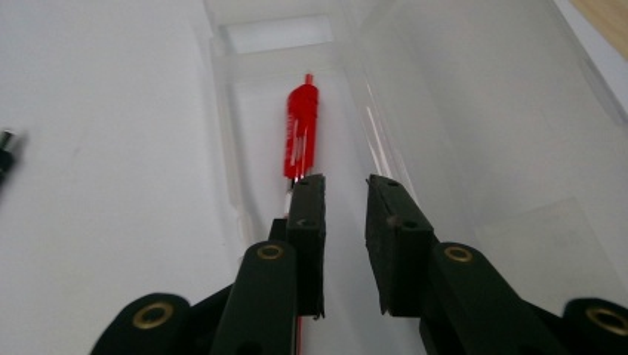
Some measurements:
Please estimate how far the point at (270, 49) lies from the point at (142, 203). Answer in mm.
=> About 106 millimeters.
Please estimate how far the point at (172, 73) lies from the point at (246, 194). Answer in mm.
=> About 81 millimeters.
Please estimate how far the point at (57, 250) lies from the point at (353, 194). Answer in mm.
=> About 132 millimeters.
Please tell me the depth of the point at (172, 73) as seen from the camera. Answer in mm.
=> The depth is 172 millimeters.
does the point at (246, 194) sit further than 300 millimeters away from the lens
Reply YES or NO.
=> NO
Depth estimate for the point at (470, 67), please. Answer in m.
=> It's roughly 0.187 meters from the lens.
